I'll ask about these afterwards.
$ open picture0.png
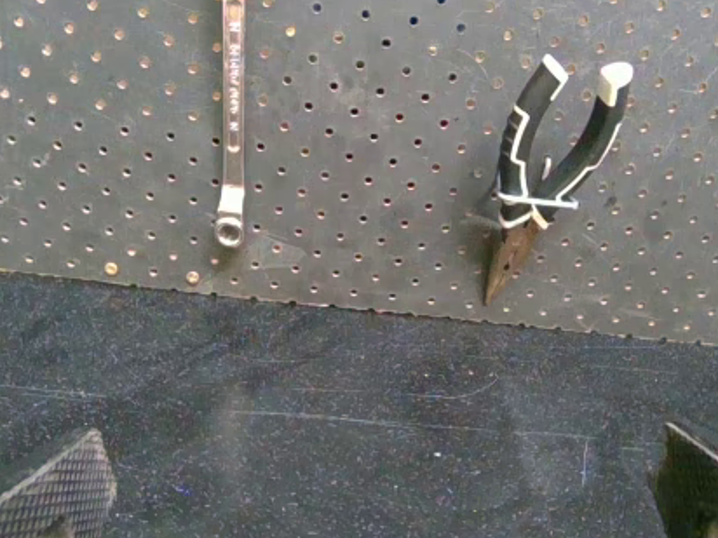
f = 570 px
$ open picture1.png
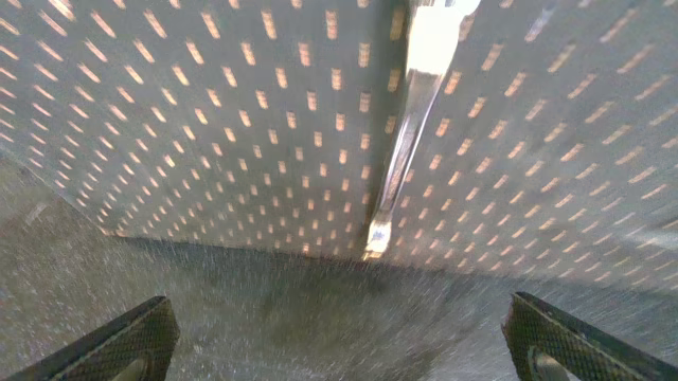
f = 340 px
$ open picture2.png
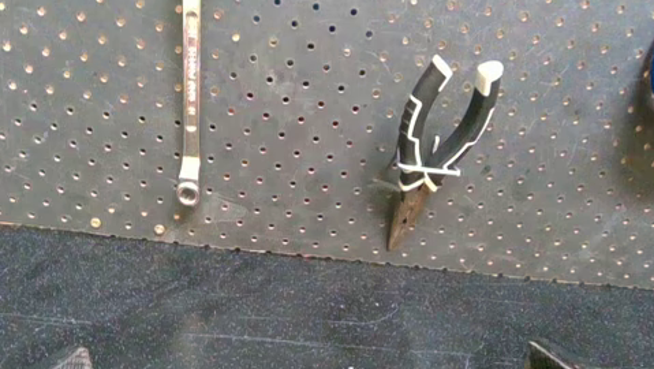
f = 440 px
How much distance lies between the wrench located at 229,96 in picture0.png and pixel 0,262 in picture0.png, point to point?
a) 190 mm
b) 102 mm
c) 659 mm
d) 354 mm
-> a
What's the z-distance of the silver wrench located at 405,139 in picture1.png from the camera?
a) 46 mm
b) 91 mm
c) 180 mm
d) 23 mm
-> c
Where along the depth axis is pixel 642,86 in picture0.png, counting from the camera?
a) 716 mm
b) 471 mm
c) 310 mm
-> c
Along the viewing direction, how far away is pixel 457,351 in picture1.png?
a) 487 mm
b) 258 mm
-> b
